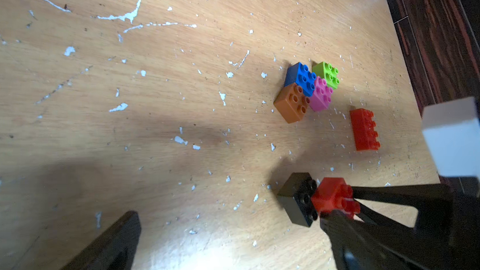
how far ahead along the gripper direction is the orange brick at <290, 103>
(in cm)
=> approx. 13.5cm
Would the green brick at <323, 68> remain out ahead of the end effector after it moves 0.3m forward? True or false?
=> false
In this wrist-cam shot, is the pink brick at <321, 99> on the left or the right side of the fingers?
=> right
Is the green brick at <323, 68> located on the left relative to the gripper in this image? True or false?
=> false
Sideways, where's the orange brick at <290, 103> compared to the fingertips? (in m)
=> right: 0.070m
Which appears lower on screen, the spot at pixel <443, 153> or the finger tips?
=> the finger tips
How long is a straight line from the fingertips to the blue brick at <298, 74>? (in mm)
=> approx. 189mm
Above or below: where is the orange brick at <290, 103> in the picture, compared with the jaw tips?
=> above
